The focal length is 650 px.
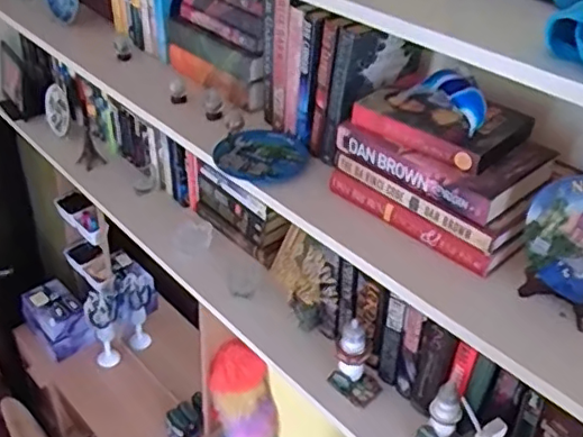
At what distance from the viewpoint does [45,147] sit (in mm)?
1548

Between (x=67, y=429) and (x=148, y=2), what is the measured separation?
1394 mm

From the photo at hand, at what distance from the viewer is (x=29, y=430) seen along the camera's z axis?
62.67 inches

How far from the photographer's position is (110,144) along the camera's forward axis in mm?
1487

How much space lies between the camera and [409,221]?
2.744 ft

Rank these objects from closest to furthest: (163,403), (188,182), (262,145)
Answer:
(262,145)
(188,182)
(163,403)

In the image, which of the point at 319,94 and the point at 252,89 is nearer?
the point at 319,94

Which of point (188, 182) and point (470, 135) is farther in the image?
point (188, 182)

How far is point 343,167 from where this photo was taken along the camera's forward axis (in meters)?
0.880

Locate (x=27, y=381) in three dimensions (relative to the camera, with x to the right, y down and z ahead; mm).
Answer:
(-849, 524, 2101)

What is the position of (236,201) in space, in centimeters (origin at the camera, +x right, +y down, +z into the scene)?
(-10.4, -3.2, 123.9)

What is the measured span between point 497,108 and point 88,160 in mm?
926

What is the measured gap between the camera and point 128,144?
1.444 meters

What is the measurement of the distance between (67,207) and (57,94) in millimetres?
472

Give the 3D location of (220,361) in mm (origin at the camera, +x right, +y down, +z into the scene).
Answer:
(-186, 373, 1713)

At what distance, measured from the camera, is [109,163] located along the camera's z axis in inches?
57.60

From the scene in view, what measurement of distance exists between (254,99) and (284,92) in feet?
0.363

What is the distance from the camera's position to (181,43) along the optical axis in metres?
1.133

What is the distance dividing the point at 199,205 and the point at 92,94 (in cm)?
38.9

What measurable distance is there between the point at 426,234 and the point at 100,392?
1421 millimetres

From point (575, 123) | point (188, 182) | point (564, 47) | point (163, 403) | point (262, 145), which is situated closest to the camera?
point (564, 47)

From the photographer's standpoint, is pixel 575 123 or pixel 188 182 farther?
pixel 188 182

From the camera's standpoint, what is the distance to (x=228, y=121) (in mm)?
1018
